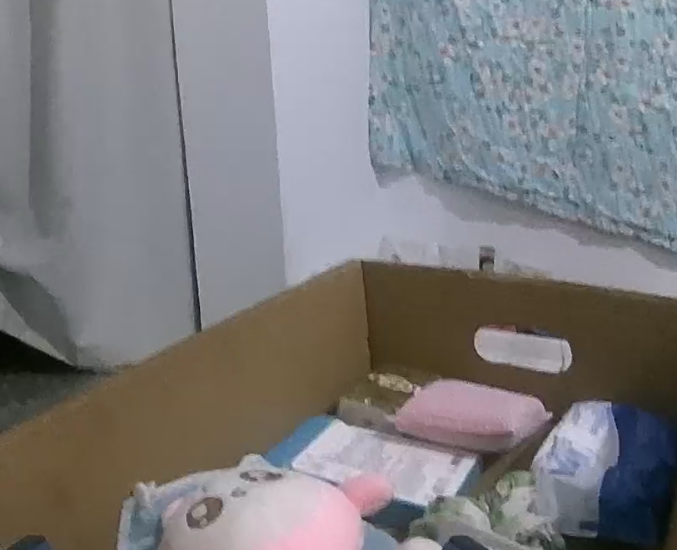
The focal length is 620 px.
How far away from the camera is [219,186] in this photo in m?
1.60

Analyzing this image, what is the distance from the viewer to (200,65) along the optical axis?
4.956 ft

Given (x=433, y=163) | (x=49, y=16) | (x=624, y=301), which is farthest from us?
(x=433, y=163)

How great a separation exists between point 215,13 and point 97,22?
0.989ft

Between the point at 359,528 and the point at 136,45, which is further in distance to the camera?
the point at 136,45

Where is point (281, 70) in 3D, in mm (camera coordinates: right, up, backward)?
(-135, 547, -1594)

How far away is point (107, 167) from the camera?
4.726ft

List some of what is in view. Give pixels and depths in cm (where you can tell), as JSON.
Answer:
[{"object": "pink sponge", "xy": [467, 413], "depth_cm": 36.7}, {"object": "pale blue cloth", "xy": [134, 538], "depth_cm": 27.2}, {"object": "floral cloth", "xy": [592, 56], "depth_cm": 157.7}, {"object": "blue-and-white packet", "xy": [609, 472], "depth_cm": 29.1}, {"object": "cardboard box", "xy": [159, 405], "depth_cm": 29.9}, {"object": "flat printed pack", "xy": [384, 463]}]

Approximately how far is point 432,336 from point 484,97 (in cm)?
144.2

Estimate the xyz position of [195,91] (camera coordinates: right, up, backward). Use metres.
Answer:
(-0.347, 0.480, -1.524)

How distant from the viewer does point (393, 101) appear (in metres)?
1.83

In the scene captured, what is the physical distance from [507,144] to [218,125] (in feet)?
2.66

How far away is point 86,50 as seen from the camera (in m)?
1.34

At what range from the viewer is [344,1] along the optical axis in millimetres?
1665

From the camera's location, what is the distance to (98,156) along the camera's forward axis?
142.0 centimetres

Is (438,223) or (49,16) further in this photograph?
(438,223)

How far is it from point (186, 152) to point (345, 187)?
18.13 inches

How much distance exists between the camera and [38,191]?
4.554ft
